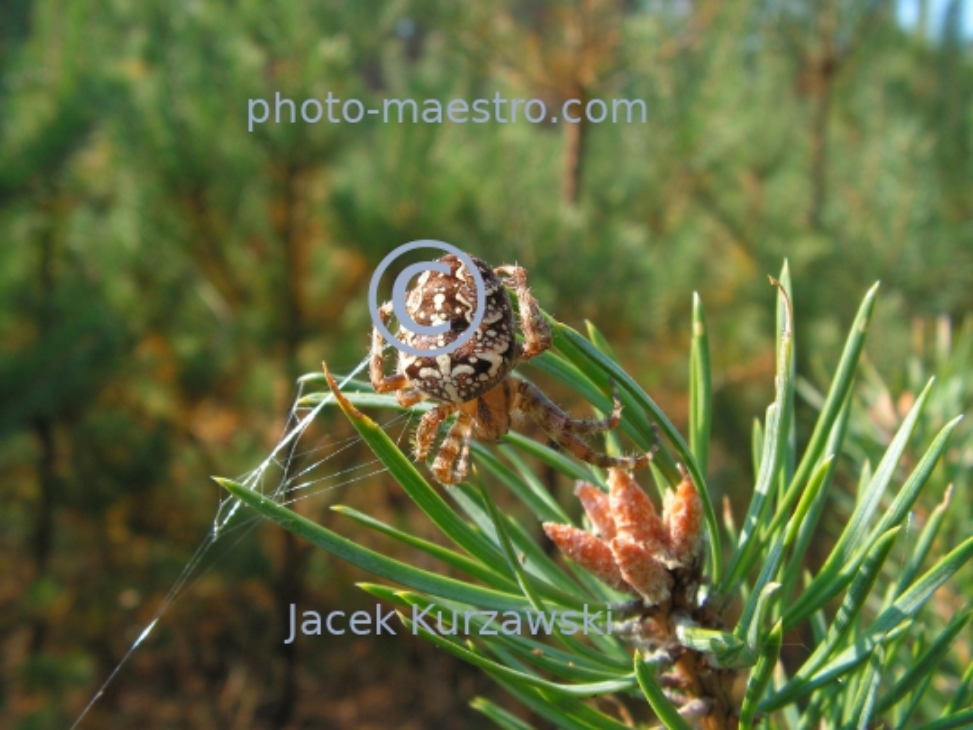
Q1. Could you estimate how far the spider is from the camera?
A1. 0.108 m

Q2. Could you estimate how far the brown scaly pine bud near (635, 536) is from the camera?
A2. 0.106 m

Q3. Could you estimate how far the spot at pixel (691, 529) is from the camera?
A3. 0.106 m

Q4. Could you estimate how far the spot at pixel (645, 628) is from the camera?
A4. 0.111 m

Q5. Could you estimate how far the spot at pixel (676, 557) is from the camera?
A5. 0.107 m

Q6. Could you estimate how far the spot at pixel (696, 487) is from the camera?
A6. 0.105 m

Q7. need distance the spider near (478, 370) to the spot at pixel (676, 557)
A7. 0.024 m

